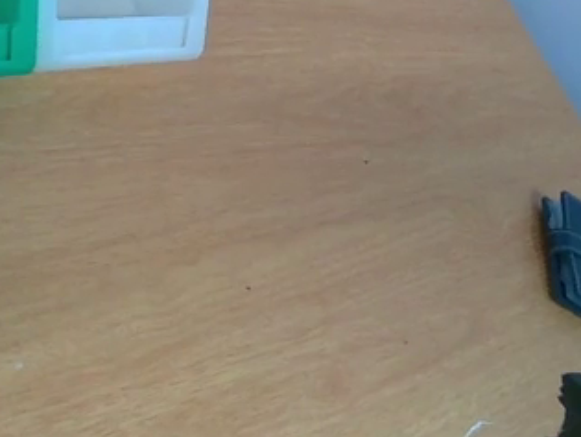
[INFO] sensor-to-spot at pixel 412,198 distance: 22.5 in
[INFO] nearer the camera, the spot at pixel 312,52 or the spot at pixel 349,255: the spot at pixel 349,255
[INFO] the spot at pixel 225,109 depth from viewpoint: 19.7 in
[INFO] viewer distance to the spot at pixel 163,56: 17.8 in
[INFO] the spot at pixel 240,253 z distance from camera: 17.8 in
[INFO] the spot at pixel 91,2 camera range: 18.6 in
[INFO] measured distance the spot at pixel 163,56 to the spot at pixel 240,253: 5.3 in
